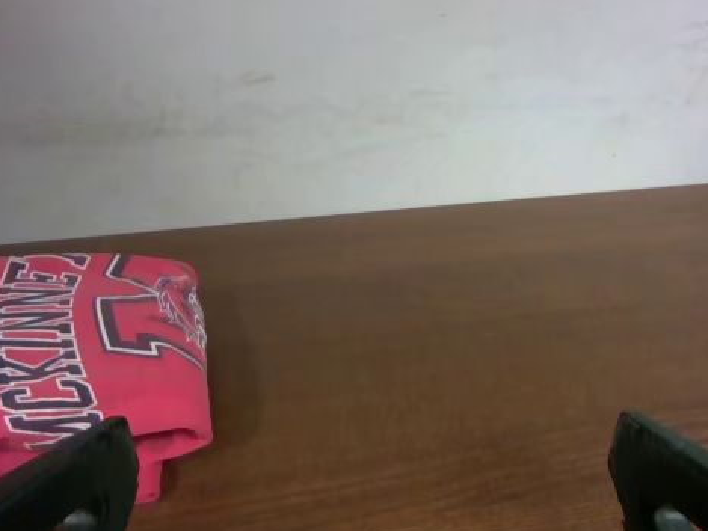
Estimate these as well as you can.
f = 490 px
In this image, is the white wall seen at (347, 101) over 10 inches away from the camera? (Y/N)
Y

How far does the camera sit from the red t-shirt seen at (30, 358)?
11.0 inches

Checking: how far is pixel (343, 20) from my camera right now?
20.8 inches

For this image, determine the depth of pixel (62, 195).
23.3 inches

depth of pixel (141, 193)
23.6 inches

camera to pixel (464, 325) distance pls
16.3 inches

Give the depth of pixel (224, 91) relative to the camera.
21.7 inches

